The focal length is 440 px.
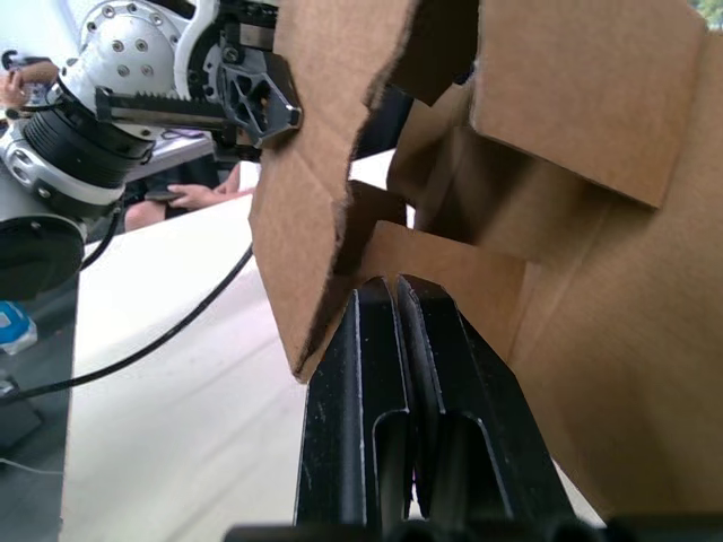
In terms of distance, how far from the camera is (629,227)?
8.9 cm

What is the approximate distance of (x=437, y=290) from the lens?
0.080 m

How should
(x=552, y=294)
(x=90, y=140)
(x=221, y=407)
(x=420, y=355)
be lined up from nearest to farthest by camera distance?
(x=420, y=355) < (x=552, y=294) < (x=90, y=140) < (x=221, y=407)

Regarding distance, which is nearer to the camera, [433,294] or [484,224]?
[433,294]

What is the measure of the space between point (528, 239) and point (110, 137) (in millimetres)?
216

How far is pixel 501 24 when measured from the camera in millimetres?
73

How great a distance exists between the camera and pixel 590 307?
0.094 metres

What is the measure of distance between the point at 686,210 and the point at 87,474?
346mm

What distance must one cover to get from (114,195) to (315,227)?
0.672 feet

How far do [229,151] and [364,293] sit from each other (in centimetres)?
16.6

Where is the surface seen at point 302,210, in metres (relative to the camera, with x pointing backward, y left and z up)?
(-0.111, 0.015, 0.014)

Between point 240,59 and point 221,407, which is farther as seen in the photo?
point 221,407

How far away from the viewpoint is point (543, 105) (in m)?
0.076

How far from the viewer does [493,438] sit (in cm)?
5.8

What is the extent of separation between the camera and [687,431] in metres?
0.075

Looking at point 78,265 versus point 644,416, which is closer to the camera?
point 644,416

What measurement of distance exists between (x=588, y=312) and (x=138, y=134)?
23.3 cm

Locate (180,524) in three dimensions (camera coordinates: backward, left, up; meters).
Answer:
(-0.247, 0.102, -0.143)

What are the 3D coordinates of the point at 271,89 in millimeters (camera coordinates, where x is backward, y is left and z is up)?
(-127, 26, 51)

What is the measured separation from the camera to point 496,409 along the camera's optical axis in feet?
0.203

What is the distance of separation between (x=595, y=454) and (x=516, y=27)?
0.268ft

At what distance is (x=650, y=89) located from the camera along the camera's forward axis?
0.081 metres

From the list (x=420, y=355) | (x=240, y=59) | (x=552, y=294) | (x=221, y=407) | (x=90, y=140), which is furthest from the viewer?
(x=221, y=407)
